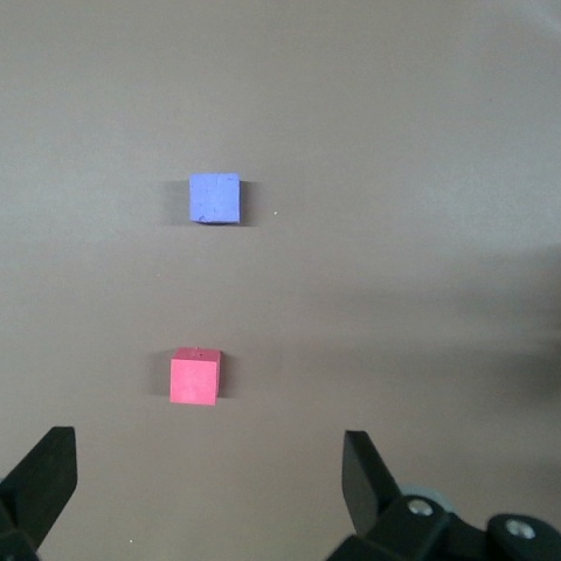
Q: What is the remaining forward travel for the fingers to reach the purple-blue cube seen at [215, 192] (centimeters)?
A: Approx. 41.6 cm.
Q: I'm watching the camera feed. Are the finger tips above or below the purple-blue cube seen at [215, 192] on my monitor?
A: The finger tips appear below the purple-blue cube seen at [215, 192] in the picture.
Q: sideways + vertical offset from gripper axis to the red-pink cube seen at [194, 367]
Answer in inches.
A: It's 1.9 in to the left and 3.2 in down in the gripper's frame.
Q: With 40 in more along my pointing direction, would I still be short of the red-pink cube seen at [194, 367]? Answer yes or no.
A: No.
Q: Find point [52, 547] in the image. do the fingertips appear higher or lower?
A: The fingertips are higher in the image.
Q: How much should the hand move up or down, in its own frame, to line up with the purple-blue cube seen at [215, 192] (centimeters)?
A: Go 14.3 cm up.
